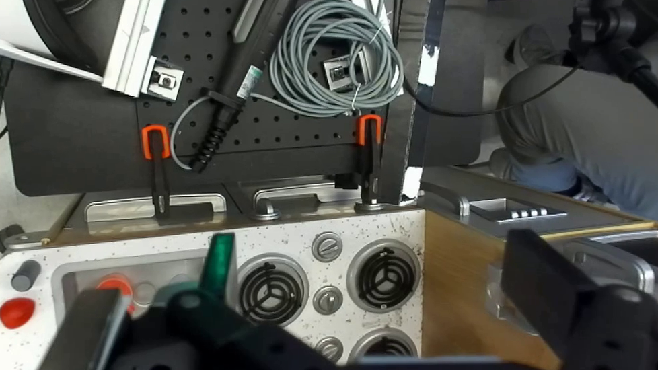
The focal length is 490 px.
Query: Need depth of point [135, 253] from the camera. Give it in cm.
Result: 72.0
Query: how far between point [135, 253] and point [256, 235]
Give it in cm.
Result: 18.3
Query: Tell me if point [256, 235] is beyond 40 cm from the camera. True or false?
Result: true
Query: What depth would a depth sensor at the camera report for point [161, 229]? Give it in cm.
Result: 77.1
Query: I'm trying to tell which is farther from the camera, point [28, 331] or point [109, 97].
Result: point [28, 331]
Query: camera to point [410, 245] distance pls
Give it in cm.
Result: 83.7
